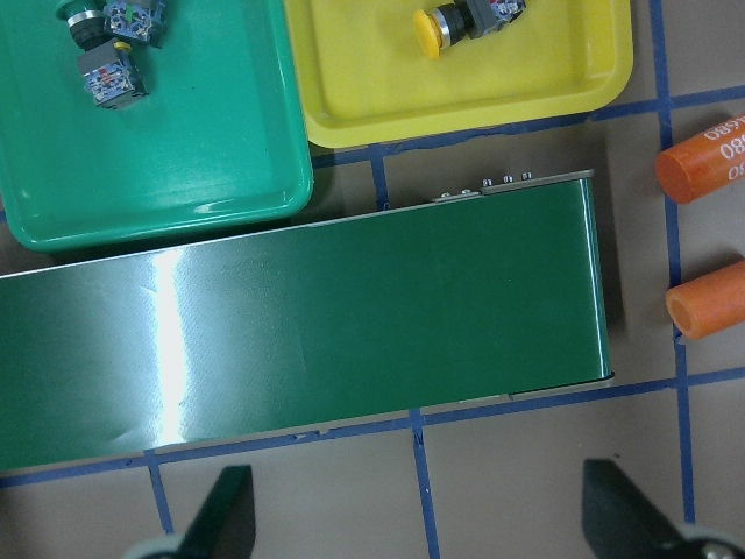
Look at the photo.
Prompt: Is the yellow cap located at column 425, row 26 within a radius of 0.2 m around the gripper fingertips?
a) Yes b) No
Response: b)

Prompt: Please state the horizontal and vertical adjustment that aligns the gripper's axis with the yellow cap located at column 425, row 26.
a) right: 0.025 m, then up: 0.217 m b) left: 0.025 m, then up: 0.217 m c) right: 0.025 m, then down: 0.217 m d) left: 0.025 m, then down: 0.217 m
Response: a)

